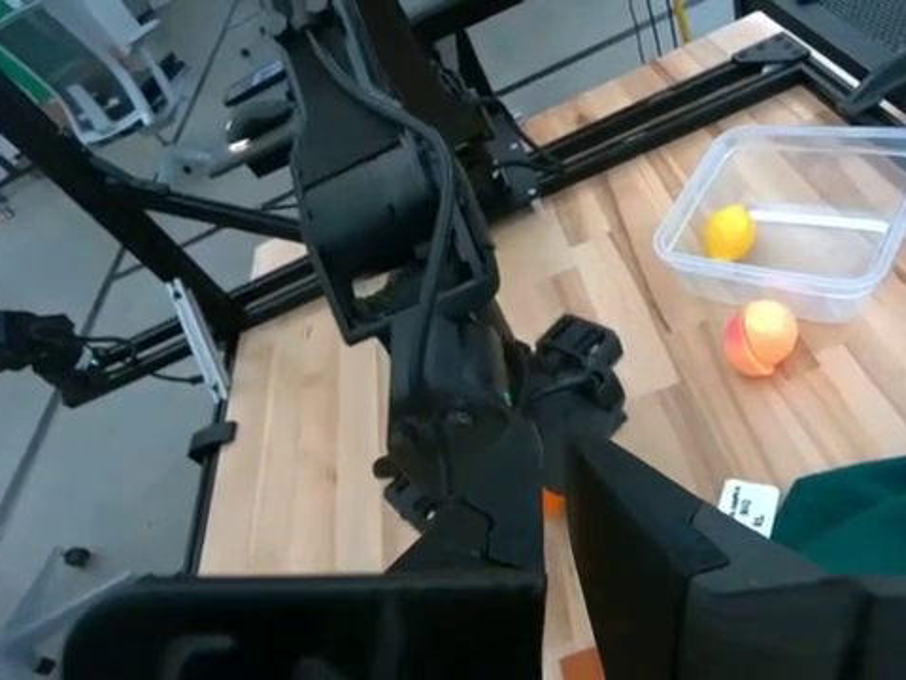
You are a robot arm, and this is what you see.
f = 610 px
To get the white card at column 746, row 503 to the position of the peach at column 759, row 329, move it in camera terms 2 cm to the right, 12 cm up and 3 cm forward.
Along the image's vertical axis, the yellow lemon at column 731, row 233 is displaced from the white card at column 746, row 503 in this direction: up.
To reach the horizontal middle of the picture, the yellow lemon at column 731, row 233 must slide left.
